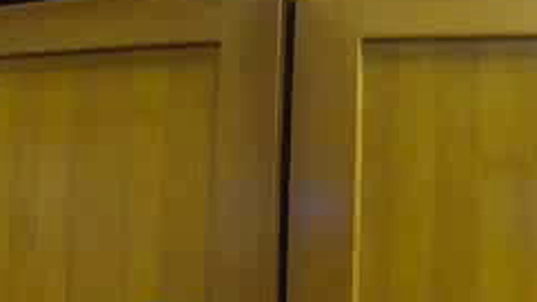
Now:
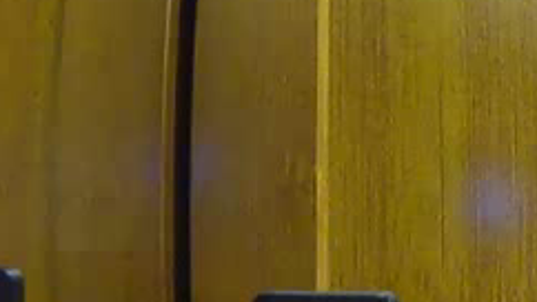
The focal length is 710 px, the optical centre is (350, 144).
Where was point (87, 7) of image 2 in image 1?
[227, 166]
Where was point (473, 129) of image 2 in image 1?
[436, 245]
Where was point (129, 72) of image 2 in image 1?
[253, 205]
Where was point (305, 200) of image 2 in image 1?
[347, 279]
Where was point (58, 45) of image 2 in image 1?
[211, 186]
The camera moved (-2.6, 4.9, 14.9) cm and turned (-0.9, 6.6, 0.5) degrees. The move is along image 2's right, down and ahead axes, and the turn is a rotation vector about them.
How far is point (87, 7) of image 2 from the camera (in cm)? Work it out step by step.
Same point in image 1: (227, 166)
Lens distortion: too large to triangulate
Depth by eye ≈ 18.1 cm
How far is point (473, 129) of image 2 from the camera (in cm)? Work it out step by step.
Same point in image 1: (436, 245)
Lens distortion: too large to triangulate
Depth by eye ≈ 16.5 cm
